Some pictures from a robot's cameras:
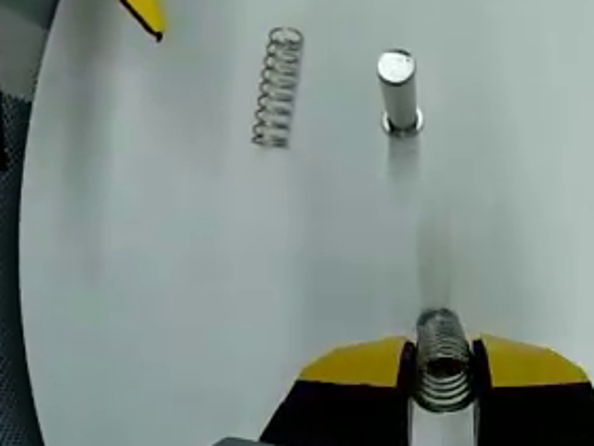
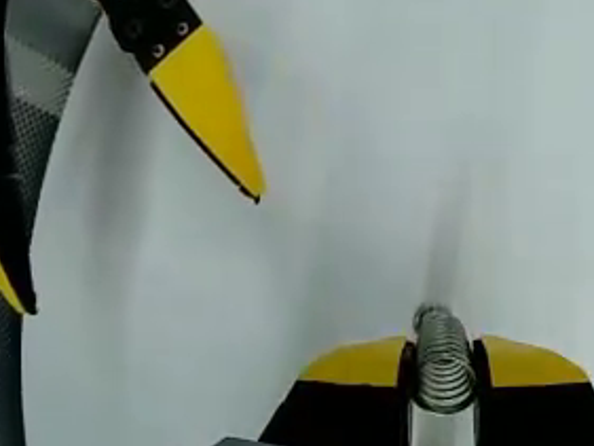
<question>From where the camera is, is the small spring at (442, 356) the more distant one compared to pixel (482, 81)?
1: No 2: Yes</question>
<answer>1</answer>
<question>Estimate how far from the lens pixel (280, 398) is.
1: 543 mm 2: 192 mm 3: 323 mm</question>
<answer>2</answer>
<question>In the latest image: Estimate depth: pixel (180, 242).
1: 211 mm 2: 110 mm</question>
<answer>1</answer>
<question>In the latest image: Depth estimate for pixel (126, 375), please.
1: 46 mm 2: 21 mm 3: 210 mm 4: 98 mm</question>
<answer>3</answer>
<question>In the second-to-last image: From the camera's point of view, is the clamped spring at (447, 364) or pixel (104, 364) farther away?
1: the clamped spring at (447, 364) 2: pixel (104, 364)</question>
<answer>2</answer>
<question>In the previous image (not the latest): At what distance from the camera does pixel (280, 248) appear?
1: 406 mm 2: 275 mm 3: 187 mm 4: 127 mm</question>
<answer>3</answer>
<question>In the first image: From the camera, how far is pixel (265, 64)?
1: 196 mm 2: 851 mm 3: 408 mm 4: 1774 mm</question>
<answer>1</answer>
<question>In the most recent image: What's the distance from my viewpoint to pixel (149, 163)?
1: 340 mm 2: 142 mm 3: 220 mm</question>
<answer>3</answer>
